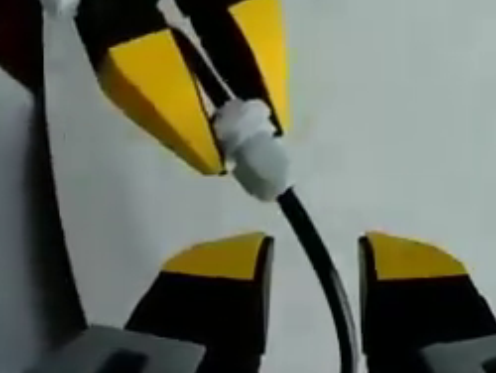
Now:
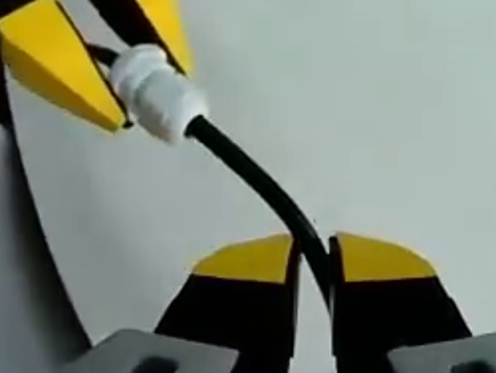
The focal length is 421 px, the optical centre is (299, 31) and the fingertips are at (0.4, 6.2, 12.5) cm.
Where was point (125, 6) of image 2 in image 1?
[239, 54]
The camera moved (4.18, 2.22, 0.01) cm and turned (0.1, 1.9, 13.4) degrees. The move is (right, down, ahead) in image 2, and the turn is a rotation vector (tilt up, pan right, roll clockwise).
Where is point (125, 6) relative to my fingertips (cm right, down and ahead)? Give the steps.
Match in image 1: (239, 54)
Lens distortion: too large to triangulate
Estimated depth ~ 13.8 cm
Right of the camera ~ -6.0 cm
Down from the camera ~ -0.9 cm
Offset = (right, down, depth) - fingertips = (-6.0, -0.9, 13.8) - (0.4, 6.2, 12.5) = (-6.4, -7.1, 1.3) cm
Would the fingertips close on that exact spot? no
